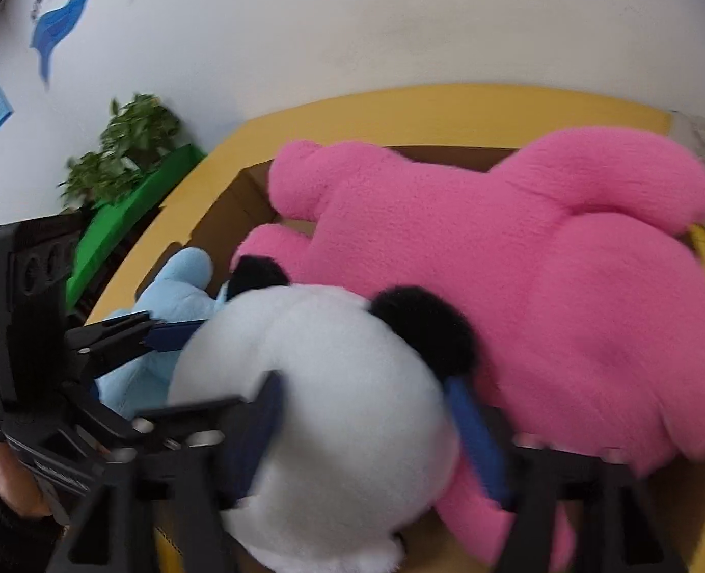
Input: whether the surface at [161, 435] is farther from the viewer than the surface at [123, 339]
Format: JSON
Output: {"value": false}
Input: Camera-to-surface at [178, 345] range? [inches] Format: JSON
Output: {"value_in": 6.6}
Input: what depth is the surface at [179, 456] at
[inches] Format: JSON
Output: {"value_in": 2.6}
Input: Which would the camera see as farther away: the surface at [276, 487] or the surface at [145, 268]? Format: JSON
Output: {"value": "surface at [145, 268]"}
